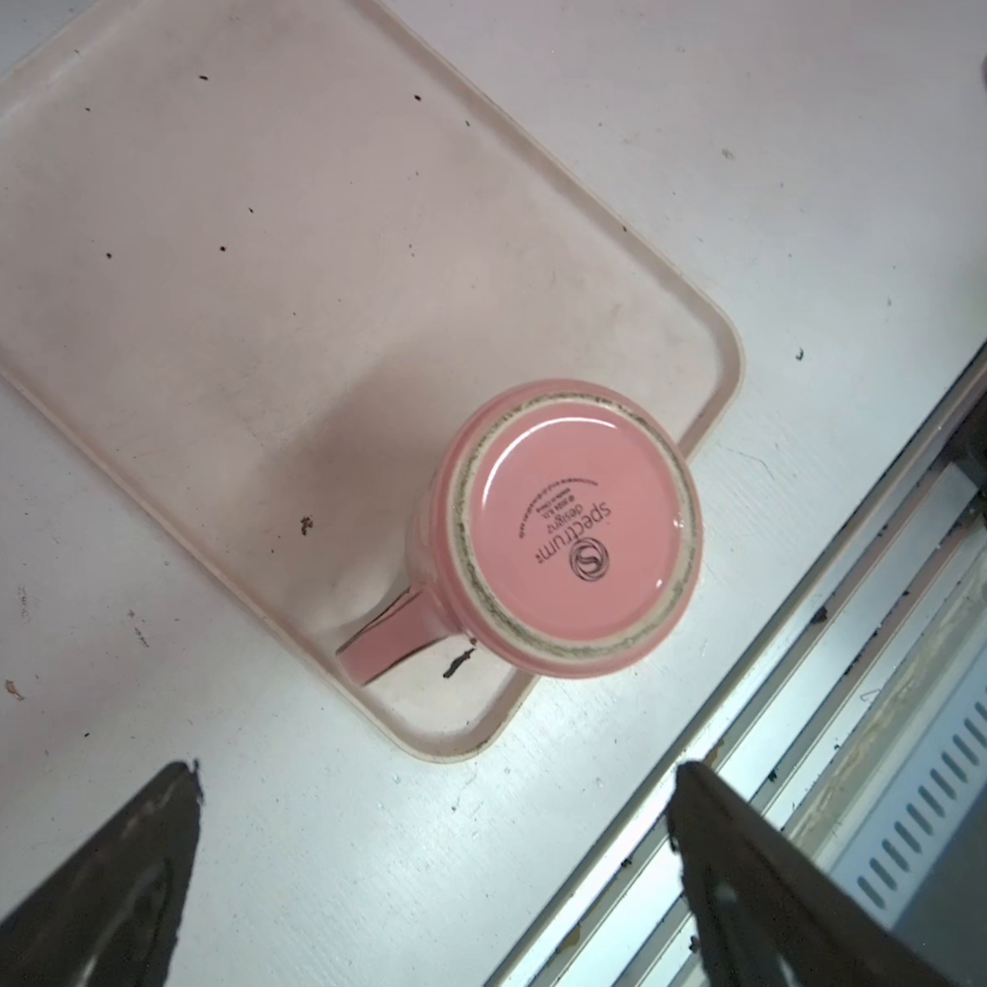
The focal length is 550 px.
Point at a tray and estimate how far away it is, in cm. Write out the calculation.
Position in the image: (234, 228)
Opposite edges: (142, 505), (501, 112)
Apparent span = √((501 - 142)² + (505 - 112)²) = 532 px
Real span ≈ 27.6 cm
Depth = focal length · real span / apparent span = 550 · 27.6 / 532 = 28.5 cm
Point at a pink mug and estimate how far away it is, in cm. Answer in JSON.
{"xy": [553, 532], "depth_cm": 16.6}
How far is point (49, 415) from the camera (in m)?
0.26
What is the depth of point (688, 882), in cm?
8.9
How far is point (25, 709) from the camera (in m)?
0.24
